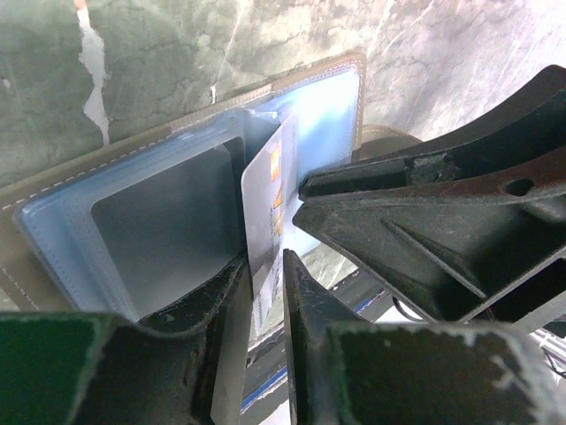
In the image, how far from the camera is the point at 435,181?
0.16 meters

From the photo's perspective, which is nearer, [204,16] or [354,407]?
[354,407]

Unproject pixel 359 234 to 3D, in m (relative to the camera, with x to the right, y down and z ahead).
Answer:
(0.032, 0.008, 0.144)

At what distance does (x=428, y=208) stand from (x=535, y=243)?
0.127 ft

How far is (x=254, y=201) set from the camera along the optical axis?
126 mm

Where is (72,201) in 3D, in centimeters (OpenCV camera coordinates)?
(-5.6, -0.4, 9.2)

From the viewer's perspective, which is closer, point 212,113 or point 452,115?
point 212,113

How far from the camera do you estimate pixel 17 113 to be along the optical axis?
8.1cm

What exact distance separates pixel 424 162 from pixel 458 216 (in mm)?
32

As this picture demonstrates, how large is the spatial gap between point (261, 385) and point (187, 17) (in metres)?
0.24

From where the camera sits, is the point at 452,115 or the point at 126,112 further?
the point at 452,115

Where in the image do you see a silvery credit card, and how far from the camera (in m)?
(269, 191), 0.135 m

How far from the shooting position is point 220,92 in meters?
0.12

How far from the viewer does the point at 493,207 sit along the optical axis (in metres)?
0.13

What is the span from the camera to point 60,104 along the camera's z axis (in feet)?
0.28

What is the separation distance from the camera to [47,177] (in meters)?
0.09

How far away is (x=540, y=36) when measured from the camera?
0.36 metres

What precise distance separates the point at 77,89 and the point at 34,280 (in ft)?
0.19
